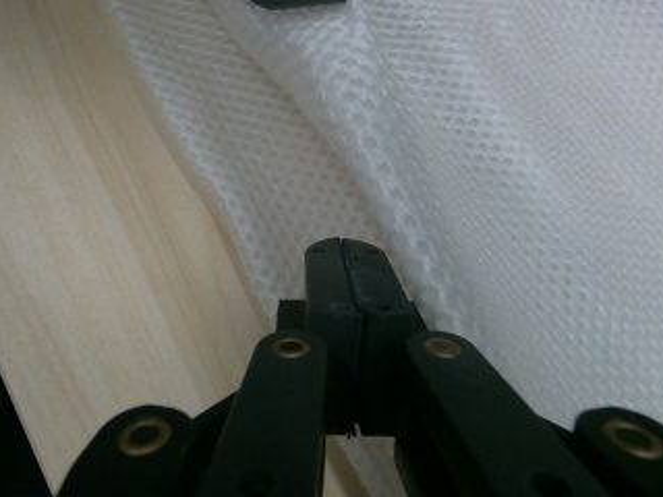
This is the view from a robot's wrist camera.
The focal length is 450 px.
Question: Along the viewing direction, how far away is the spot at <320, 228>?
A. 10 cm B. 5 cm
Answer: A

Question: Give me the depth of the spot at <386, 174>.
A. 22 cm B. 15 cm C. 10 cm
Answer: C

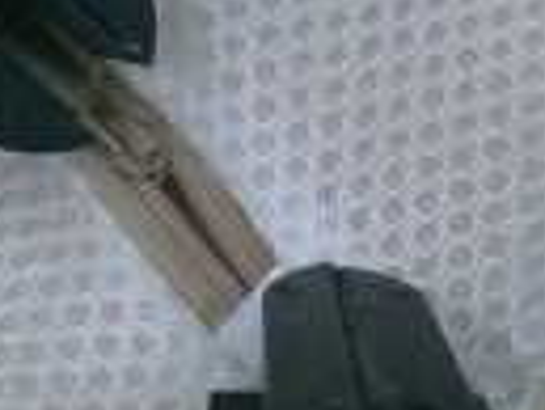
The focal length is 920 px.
Question: Along the viewing direction, how far away is the spot at <466, 128>?
A. 3 cm B. 6 cm C. 11 cm
Answer: C

Question: Give me the depth of the spot at <149, 73>.
A. 6 cm B. 12 cm
Answer: B

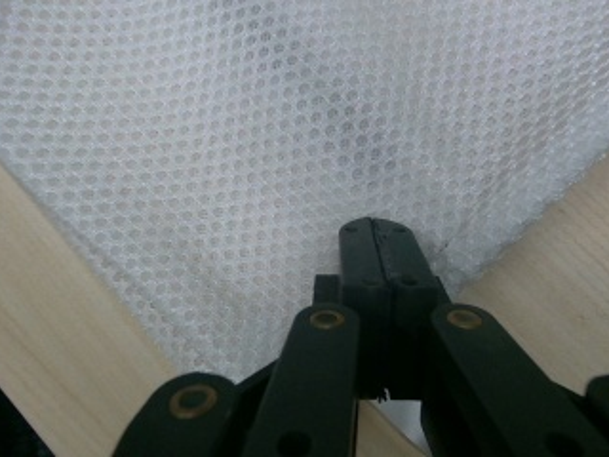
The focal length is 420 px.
Question: Along the viewing direction, how far away is the spot at <556, 351>?
A. 14 cm B. 10 cm
Answer: B

Question: Give me the depth of the spot at <539, 273>.
A. 10 cm B. 19 cm C. 35 cm
Answer: A

